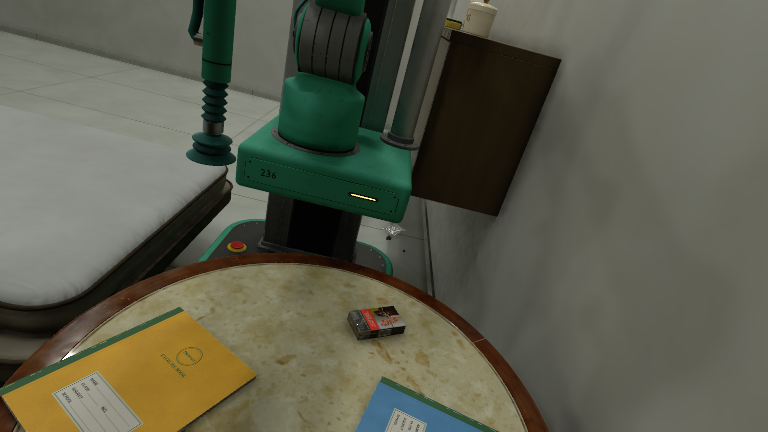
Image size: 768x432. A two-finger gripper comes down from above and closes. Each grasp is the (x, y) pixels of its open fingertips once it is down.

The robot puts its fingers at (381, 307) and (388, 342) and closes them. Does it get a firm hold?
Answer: Yes

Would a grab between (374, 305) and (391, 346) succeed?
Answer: Yes

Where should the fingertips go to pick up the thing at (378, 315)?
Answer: [[365, 306], [395, 344]]

